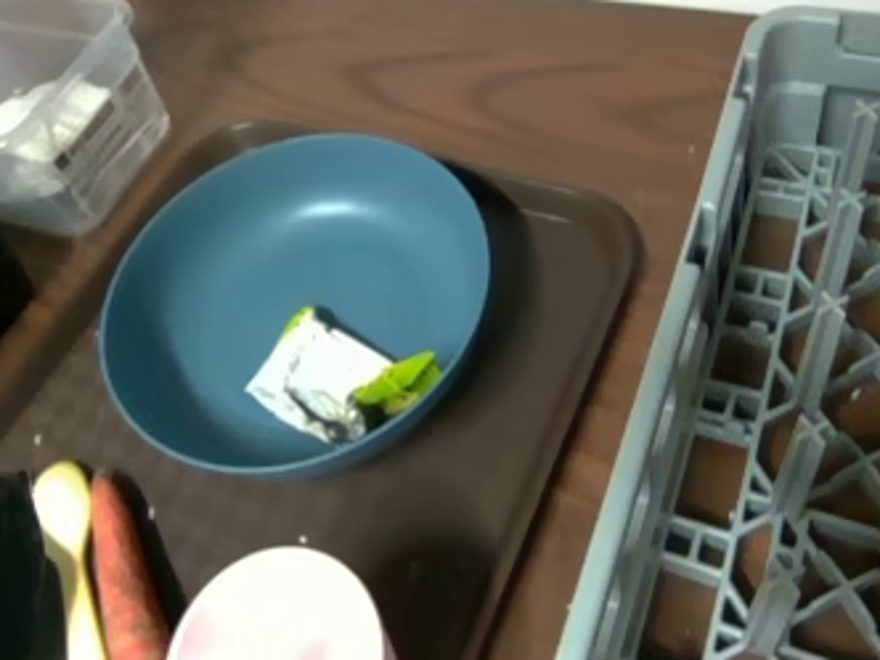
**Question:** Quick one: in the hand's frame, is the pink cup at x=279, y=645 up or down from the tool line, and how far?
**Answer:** down by 17.7 cm

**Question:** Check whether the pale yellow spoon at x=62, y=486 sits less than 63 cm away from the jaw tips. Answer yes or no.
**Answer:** yes

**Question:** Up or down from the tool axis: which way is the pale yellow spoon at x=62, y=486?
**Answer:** down

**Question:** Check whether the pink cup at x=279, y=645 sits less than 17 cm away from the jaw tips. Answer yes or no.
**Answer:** no

